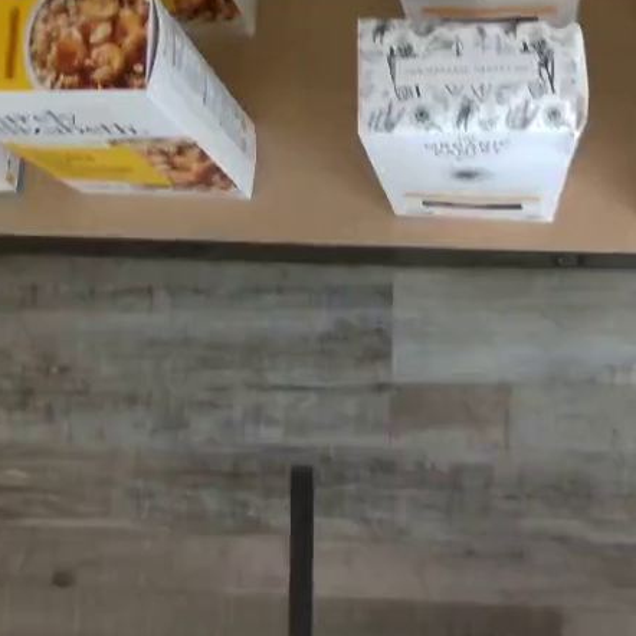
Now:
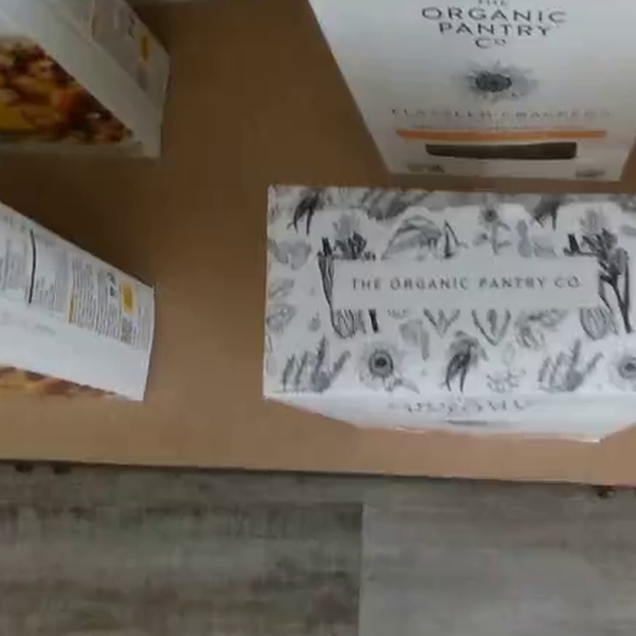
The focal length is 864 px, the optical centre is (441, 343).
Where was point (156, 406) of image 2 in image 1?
[258, 204]
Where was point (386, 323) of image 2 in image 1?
[424, 92]
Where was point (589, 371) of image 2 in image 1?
[533, 117]
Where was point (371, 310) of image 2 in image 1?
[416, 85]
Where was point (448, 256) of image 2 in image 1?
[458, 55]
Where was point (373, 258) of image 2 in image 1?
[417, 56]
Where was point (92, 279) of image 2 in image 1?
[228, 104]
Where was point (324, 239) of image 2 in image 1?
[390, 47]
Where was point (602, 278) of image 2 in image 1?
[539, 64]
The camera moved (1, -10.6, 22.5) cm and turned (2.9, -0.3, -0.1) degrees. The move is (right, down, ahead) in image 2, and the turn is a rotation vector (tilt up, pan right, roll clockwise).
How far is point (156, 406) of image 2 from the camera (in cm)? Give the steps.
In image 1: (258, 204)
Lens distortion: small
With the camera's turn undone = (258, 204) rotated by (-2.9, 0.3, 0.1) degrees = (264, 248)
Disparity in y = 248 − 406 = -158 px
Pixels from centre = 248 − 343 = -95 px
Depth = (focal length × move down − pixels from centre × move ahead) ÷ disparity = (864 × (-10.6) − (-95) × 22.5) ÷ (-158) = (-9158.4 − (-2137.5)) ÷ (-158) = -7020.9 ÷ (-158) = 44.4 cm
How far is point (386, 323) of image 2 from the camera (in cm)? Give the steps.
In image 1: (424, 92)
Lens distortion: small
With the camera's turn undone = (424, 92) rotated by (-2.9, 0.3, 0.1) degrees = (429, 139)
Disparity in y = 139 − 323 = -184 px
Pixels from centre = 139 − 343 = -204 px
Depth = (focal length × move down − pixels from centre × move ahead) ÷ disparity = (864 × (-10.6) − (-204) × 22.5) ÷ (-184) = (-9158.4 − (-4590)) ÷ (-184) = -4568.4 ÷ (-184) = 24.8 cm
